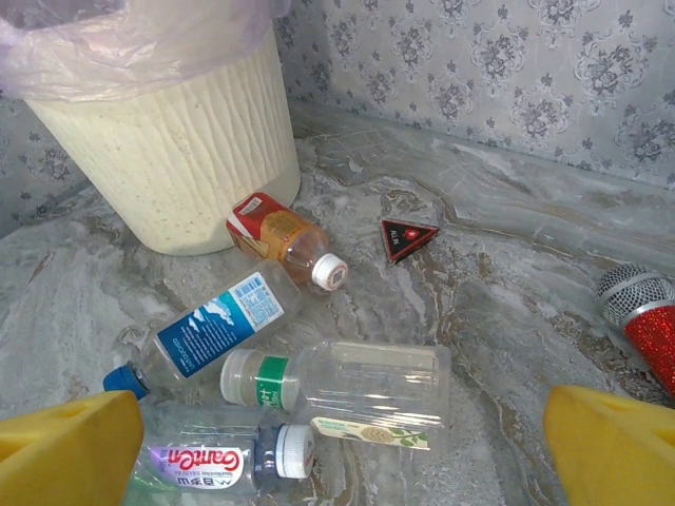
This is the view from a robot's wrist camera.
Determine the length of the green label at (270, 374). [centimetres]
It comes to about 3.3 cm.

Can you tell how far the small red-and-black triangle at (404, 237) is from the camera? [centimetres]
41.8 cm, roughly.

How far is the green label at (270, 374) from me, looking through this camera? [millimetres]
I'd say 288 mm.

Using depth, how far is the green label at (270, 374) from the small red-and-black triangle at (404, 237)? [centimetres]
Best guess: 20.0 cm.

